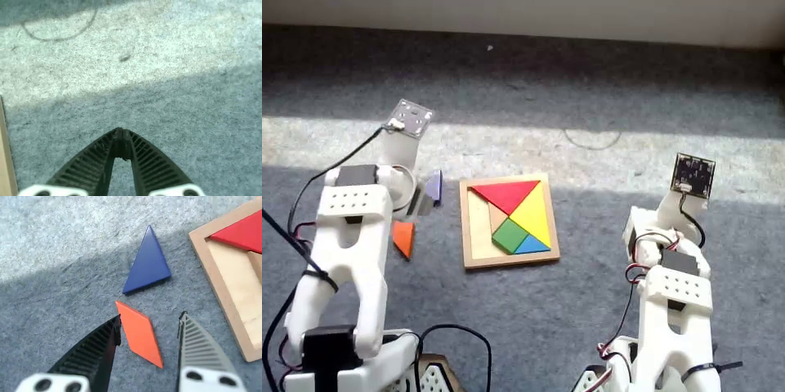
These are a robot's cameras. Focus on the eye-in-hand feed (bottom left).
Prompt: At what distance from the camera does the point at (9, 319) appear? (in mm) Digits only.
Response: 200

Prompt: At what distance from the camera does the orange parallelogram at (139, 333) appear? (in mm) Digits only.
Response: 168

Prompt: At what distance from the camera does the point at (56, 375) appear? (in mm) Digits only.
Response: 75

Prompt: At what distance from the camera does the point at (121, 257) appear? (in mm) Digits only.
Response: 172

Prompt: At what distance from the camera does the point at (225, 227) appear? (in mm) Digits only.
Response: 148

